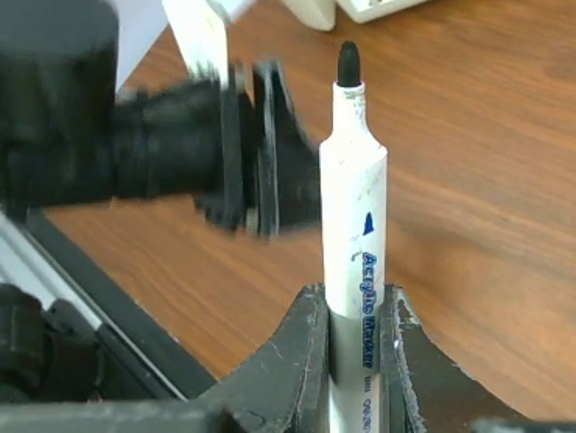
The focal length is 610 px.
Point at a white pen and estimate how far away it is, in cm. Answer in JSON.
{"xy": [354, 212], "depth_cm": 11.7}
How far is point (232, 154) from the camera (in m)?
0.329
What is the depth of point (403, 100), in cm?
54.4
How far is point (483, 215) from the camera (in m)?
0.467
